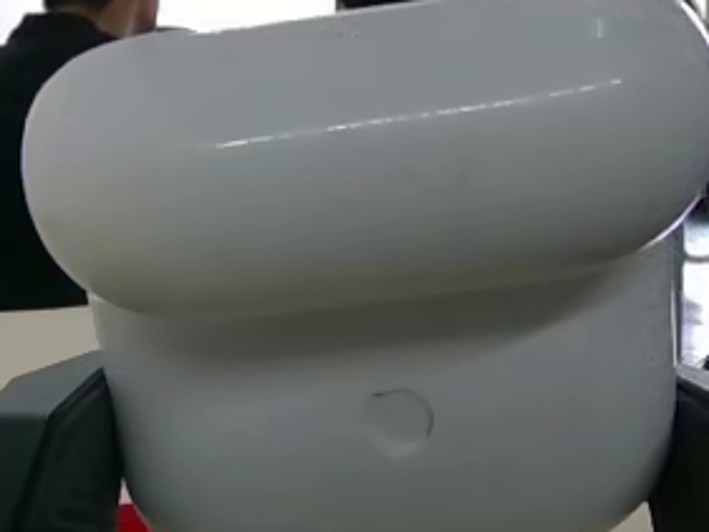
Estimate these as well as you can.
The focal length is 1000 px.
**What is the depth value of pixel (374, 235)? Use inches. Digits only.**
2.9

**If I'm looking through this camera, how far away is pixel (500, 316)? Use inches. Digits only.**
3.2

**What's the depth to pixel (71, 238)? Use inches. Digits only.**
3.1

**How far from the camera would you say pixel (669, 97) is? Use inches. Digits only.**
3.0

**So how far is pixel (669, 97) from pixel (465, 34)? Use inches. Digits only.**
0.6

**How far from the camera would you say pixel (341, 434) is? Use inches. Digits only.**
3.3

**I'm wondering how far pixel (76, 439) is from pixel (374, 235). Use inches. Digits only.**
1.2

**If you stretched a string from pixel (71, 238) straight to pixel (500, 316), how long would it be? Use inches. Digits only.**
1.4

